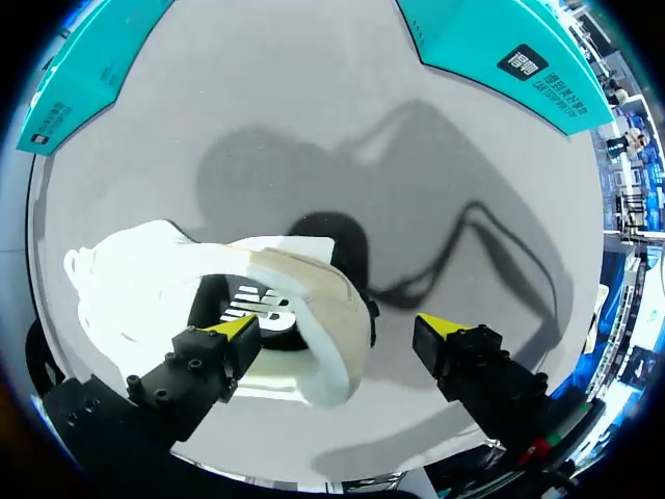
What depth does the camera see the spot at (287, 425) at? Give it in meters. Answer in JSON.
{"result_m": 0.183}
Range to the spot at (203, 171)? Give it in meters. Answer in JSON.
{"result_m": 0.163}
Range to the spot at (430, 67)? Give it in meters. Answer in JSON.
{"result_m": 0.176}
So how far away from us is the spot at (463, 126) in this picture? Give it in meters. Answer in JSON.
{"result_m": 0.182}
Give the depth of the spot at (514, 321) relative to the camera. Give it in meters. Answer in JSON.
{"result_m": 0.201}
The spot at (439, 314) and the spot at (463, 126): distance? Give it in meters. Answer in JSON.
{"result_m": 0.196}
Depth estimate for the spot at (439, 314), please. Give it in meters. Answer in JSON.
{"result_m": 0.189}
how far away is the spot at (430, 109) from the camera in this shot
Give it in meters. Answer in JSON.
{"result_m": 0.178}
